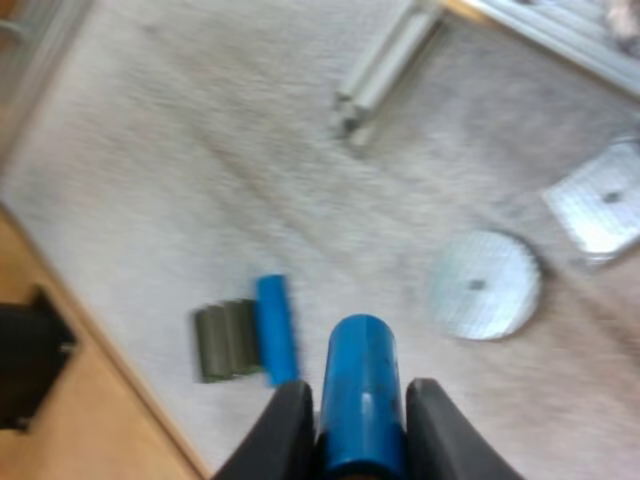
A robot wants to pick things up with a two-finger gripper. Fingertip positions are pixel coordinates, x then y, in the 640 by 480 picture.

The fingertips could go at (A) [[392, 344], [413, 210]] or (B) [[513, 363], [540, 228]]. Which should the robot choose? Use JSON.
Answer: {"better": "B", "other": "misses"}

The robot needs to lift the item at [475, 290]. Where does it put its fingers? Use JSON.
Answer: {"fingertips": [[467, 361], [521, 220]]}

